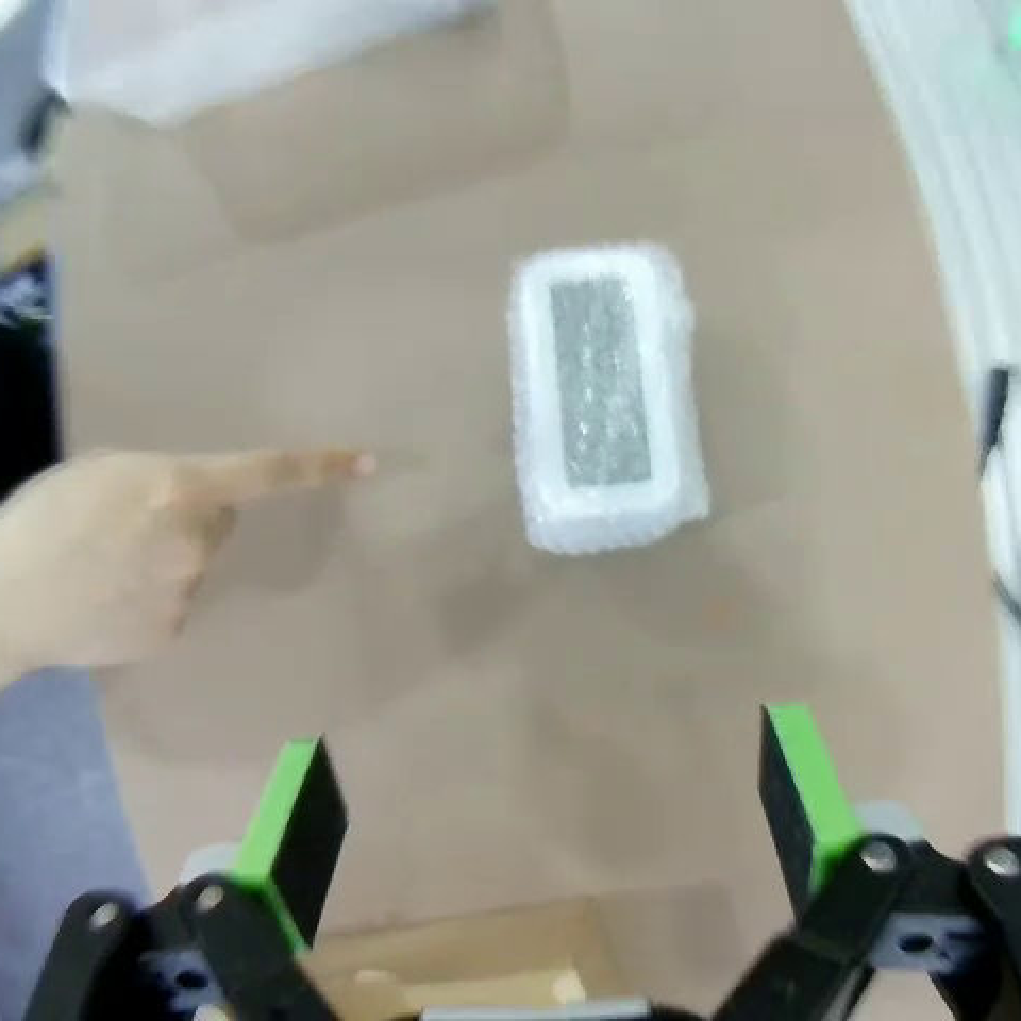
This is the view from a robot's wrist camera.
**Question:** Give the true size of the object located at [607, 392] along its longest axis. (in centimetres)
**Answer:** Around 15.3 cm

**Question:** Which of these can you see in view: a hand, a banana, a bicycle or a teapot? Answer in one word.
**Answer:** Hand

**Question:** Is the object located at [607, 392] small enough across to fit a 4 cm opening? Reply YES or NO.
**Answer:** NO

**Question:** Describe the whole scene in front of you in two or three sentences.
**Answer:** A white rectangular object with a grey panel, wrapped in what looks like bubble wrap, lies on a brownish surface. A person's hand reaches in from the left with a finger extended towards the middle. My black and green gripper fingers are open at the bottom, with part of an open cardboard box between them.

